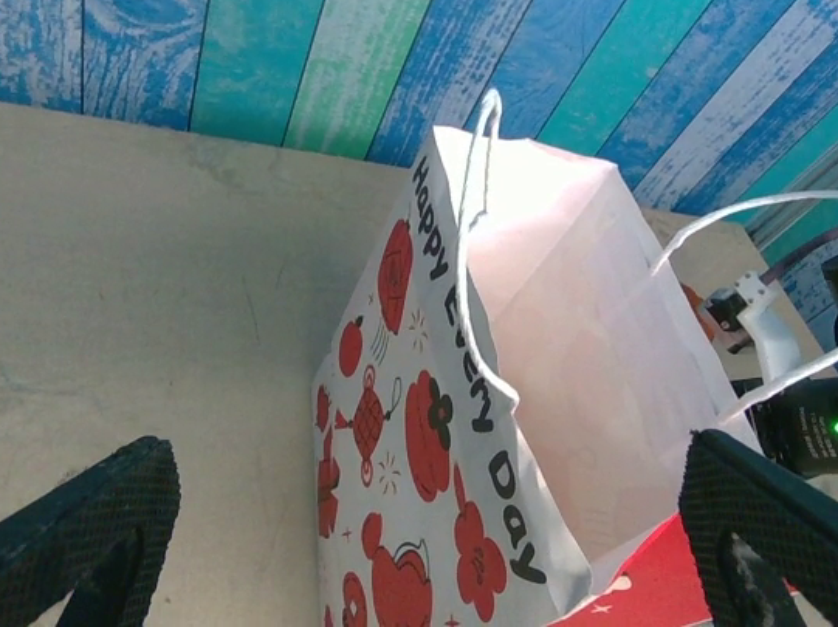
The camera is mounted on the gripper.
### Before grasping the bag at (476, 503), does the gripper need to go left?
No.

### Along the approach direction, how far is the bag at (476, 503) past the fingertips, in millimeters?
Still 86 millimeters.

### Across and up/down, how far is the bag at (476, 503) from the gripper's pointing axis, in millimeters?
The gripper should go 17 millimeters to the right and 109 millimeters down.

